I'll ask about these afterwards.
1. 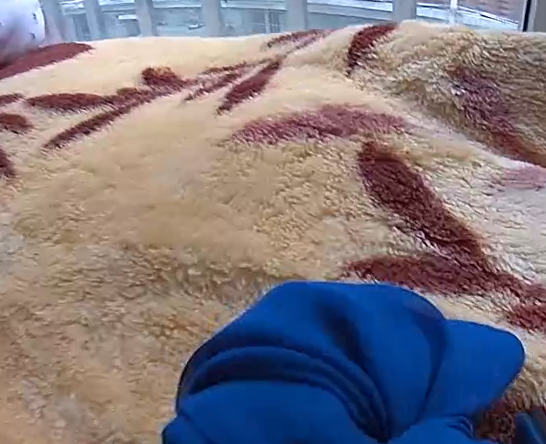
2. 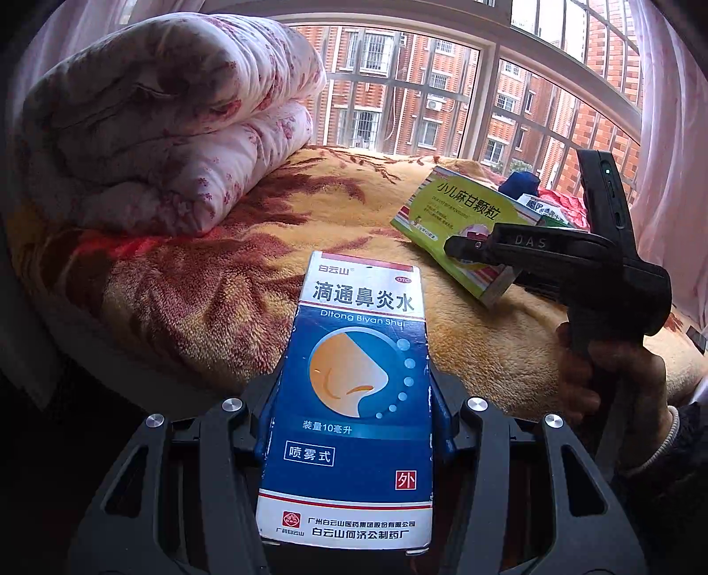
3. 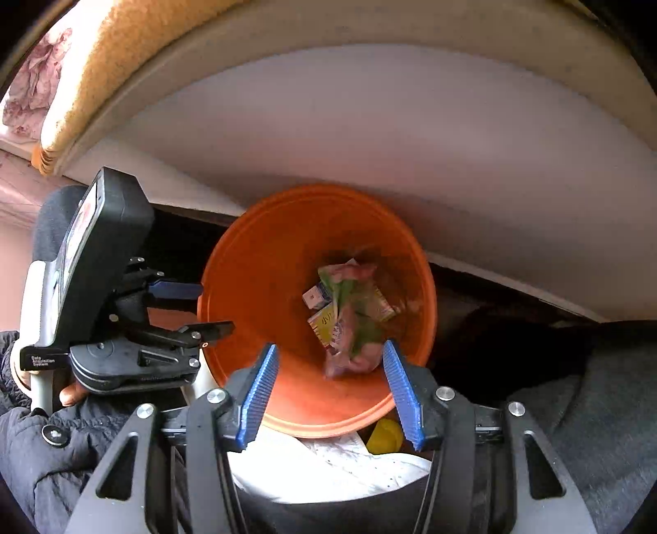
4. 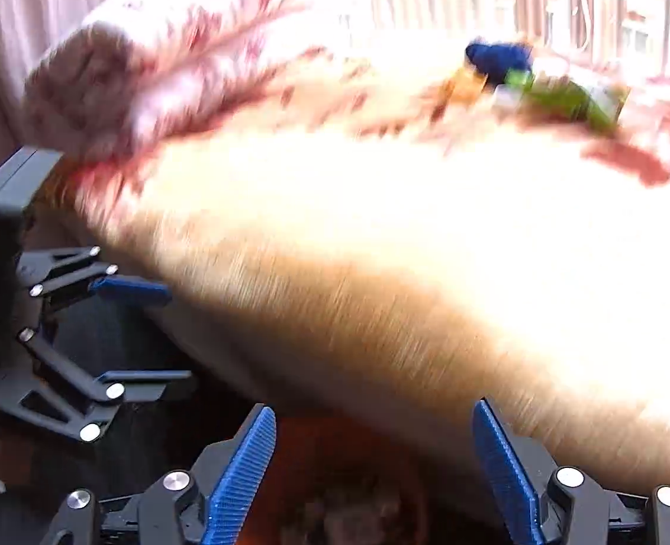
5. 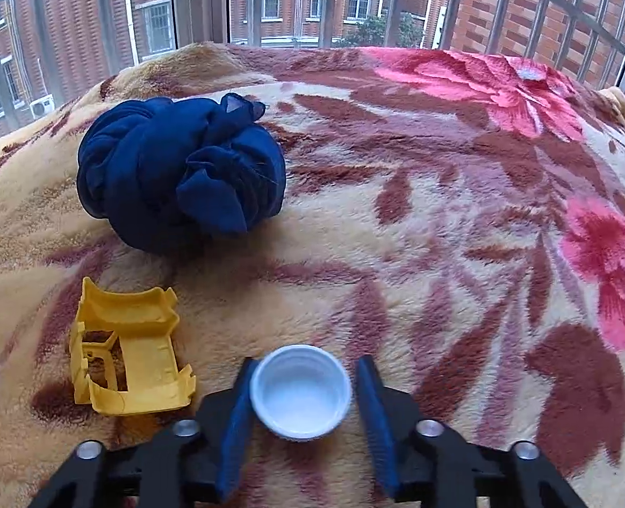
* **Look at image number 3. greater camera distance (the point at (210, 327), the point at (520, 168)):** point at (210, 327)
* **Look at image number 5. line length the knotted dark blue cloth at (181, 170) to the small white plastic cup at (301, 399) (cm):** 8.8
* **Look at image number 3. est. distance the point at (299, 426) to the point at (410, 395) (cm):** 17.2
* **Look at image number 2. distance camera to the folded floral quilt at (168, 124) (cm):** 20.5
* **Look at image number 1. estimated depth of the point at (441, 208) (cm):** 16.8
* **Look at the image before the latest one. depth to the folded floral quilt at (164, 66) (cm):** 45.2
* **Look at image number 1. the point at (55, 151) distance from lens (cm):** 24.7
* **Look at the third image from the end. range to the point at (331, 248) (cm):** 30.4
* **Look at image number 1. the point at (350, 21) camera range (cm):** 42.6
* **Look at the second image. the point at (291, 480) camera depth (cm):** 6.0
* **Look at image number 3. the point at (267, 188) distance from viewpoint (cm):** 25.1
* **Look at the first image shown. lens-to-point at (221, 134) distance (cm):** 22.0
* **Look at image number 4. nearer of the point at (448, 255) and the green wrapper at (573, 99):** point at (448, 255)
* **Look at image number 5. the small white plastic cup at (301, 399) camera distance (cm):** 9.8
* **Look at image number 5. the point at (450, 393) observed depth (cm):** 11.6
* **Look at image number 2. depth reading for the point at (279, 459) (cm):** 6.4
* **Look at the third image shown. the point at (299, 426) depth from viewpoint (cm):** 21.2
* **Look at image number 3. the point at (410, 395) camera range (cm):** 8.0
